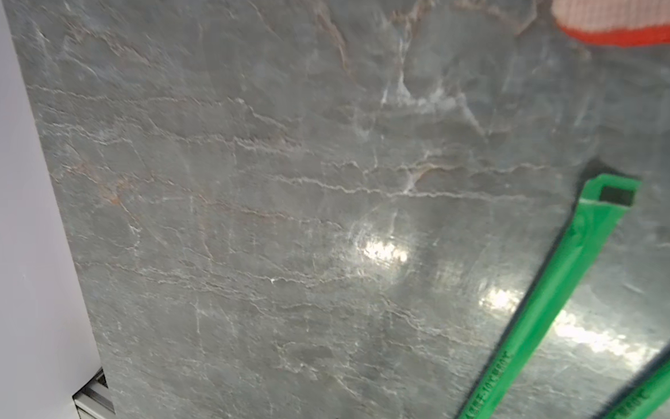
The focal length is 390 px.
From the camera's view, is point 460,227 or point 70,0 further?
point 70,0

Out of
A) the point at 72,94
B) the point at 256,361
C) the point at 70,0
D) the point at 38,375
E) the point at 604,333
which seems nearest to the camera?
the point at 604,333

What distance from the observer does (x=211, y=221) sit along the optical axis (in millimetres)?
198

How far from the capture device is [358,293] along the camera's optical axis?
181 millimetres

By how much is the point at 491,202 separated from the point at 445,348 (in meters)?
0.069

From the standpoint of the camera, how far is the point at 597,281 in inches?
5.51

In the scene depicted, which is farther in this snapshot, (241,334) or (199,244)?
(241,334)

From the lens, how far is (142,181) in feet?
0.672

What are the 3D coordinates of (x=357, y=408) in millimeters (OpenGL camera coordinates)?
(13, -108, -215)

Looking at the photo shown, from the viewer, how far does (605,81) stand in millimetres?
119

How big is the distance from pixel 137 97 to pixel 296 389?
176 mm

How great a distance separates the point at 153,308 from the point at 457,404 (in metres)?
0.199

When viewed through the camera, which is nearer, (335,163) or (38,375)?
(335,163)

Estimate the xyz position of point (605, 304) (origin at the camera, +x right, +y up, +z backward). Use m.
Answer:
(0.093, -0.032, -0.142)

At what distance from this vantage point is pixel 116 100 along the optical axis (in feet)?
0.615

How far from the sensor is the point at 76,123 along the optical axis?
0.205 meters

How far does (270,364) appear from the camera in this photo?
229 mm

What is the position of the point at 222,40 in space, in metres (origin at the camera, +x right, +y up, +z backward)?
(-0.044, 0.061, -0.155)

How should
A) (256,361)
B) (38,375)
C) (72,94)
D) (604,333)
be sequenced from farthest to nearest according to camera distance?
(38,375)
(256,361)
(72,94)
(604,333)

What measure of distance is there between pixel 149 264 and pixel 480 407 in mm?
200

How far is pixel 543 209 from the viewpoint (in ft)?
0.450

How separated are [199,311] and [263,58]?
153 millimetres

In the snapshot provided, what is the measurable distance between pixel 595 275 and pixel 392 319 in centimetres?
7.8
